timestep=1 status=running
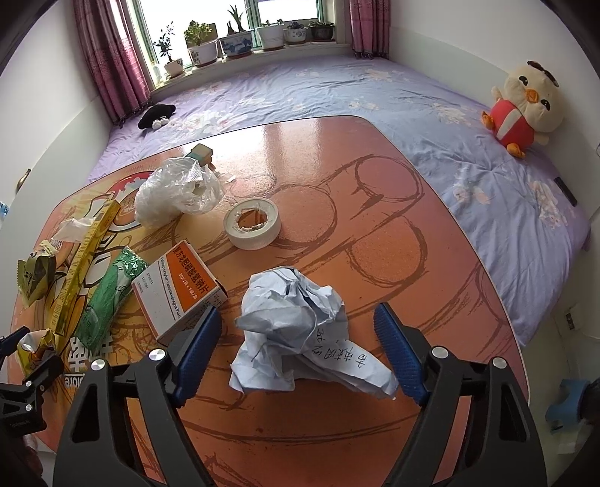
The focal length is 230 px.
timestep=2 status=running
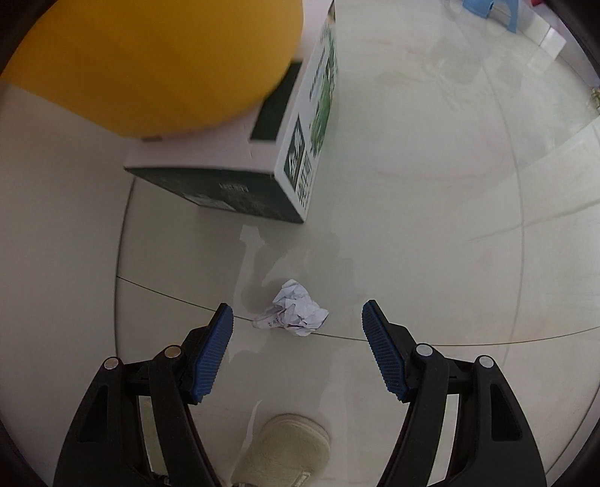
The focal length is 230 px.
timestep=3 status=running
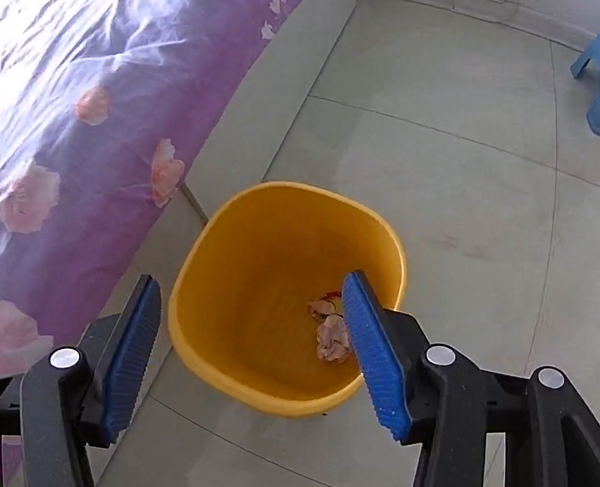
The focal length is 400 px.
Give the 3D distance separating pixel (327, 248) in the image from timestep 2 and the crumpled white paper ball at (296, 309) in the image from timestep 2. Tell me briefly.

roughly 7.2 cm

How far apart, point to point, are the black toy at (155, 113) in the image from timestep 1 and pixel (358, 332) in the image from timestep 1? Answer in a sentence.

I get 135.5 cm.

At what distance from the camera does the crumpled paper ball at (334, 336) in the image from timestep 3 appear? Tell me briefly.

Around 53.9 cm.

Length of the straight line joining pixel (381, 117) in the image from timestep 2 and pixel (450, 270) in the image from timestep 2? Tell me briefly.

Looks like 20.3 cm.

